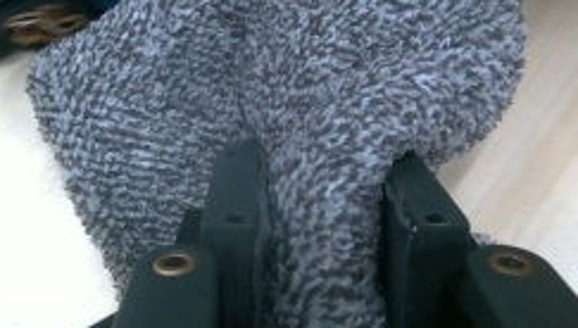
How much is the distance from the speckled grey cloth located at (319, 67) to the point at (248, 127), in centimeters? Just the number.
1.7
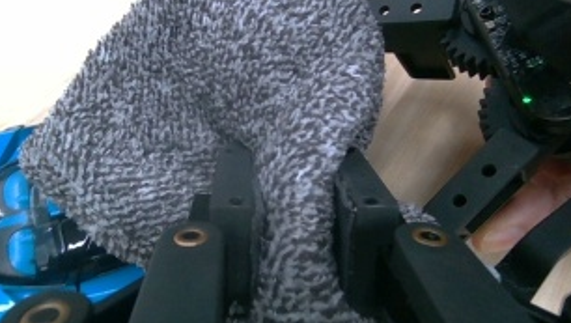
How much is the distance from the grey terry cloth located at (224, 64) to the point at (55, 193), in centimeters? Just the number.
5.1
